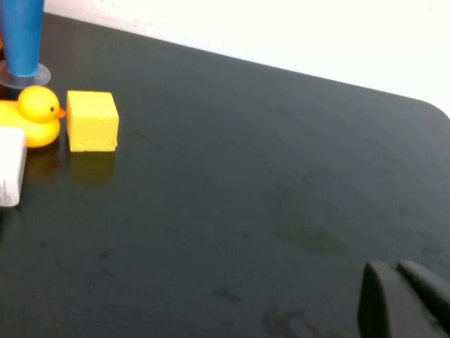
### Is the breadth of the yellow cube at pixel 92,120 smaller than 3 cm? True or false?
False

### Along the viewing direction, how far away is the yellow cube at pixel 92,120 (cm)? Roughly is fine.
From the lens, the yellow cube at pixel 92,120 is about 43 cm away.

